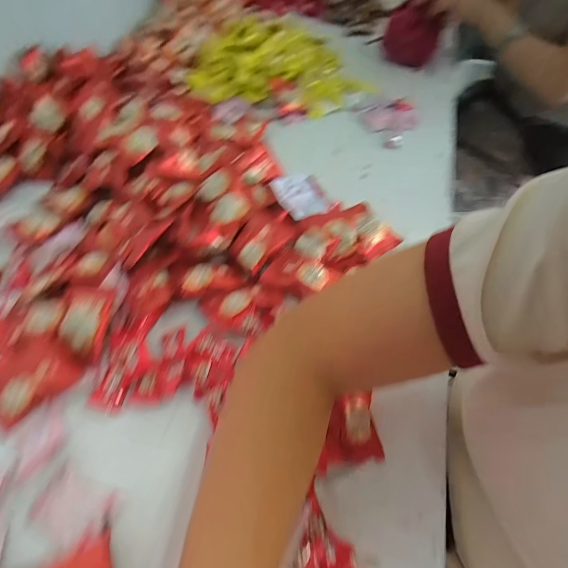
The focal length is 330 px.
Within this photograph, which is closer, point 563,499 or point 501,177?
point 563,499

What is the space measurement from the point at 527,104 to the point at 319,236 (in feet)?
2.185

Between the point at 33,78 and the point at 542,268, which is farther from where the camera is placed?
the point at 33,78

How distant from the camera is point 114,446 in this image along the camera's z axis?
0.272m

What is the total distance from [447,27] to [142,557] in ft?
3.317

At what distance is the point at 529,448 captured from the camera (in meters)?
0.196

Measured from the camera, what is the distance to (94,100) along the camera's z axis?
1.502ft

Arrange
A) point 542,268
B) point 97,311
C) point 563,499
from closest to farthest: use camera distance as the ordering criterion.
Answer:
point 542,268 < point 563,499 < point 97,311

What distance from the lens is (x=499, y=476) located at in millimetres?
218

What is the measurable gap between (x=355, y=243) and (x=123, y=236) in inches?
10.32

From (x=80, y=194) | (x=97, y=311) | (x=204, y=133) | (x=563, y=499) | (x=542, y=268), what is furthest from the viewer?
(x=204, y=133)

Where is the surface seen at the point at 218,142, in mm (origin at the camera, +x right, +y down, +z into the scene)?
(-100, -216, 498)

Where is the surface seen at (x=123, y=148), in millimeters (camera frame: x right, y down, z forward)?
(-209, -176, 423)

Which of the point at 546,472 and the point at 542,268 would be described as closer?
the point at 542,268

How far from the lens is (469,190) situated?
2.701 ft

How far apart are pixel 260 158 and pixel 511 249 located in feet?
1.172

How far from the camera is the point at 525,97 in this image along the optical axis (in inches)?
27.01

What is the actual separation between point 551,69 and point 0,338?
38.79 inches

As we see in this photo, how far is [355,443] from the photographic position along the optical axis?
0.272 metres

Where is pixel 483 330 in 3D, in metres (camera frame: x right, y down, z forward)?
(0.101, 0.023, 0.164)

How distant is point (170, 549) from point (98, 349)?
170 millimetres

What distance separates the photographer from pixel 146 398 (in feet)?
0.959

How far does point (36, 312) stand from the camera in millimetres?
316
